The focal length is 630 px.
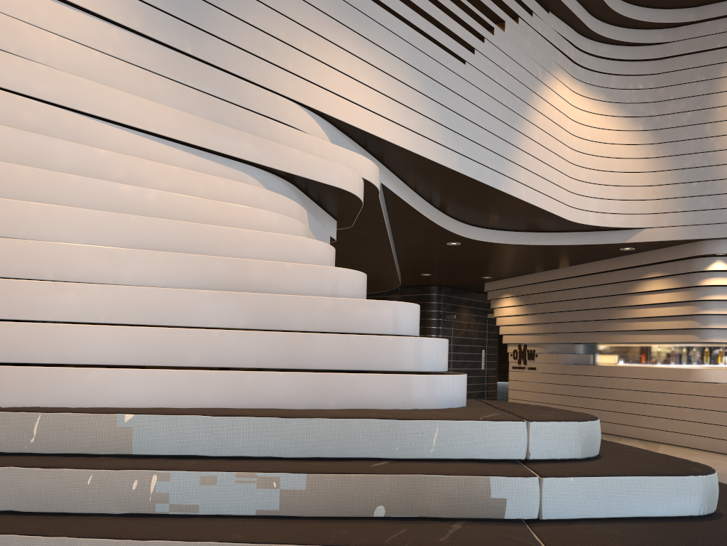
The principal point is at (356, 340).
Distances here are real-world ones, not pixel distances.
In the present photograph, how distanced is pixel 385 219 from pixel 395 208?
23cm

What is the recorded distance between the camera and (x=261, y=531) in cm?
212

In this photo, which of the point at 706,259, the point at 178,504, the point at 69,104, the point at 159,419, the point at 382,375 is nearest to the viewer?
the point at 178,504

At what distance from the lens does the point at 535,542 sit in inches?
82.9

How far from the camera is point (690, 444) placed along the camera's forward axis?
8.56m

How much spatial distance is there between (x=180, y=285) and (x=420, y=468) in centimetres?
143

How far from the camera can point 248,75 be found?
3.98 m

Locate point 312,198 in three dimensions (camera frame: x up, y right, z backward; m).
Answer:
(1.10, -0.34, -4.83)

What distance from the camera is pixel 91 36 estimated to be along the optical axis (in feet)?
10.6

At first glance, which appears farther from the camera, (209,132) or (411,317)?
(209,132)

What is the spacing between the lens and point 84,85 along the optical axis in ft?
10.4

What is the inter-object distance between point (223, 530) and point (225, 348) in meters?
0.93

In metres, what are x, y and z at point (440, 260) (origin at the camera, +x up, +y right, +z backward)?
(1.30, 1.36, -10.13)

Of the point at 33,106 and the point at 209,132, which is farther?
the point at 209,132

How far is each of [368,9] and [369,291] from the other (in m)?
9.00

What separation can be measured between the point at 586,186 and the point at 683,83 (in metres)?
1.77

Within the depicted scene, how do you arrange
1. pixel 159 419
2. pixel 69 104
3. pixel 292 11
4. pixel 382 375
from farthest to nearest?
pixel 292 11 > pixel 69 104 > pixel 382 375 > pixel 159 419

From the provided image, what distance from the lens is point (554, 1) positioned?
280 inches

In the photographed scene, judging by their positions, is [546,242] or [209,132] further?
[546,242]

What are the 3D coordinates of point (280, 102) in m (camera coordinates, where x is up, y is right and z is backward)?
(1.60, -0.51, -4.20)

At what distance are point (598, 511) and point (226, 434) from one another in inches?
57.3

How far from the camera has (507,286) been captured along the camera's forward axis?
12.2 metres

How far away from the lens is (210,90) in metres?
3.78
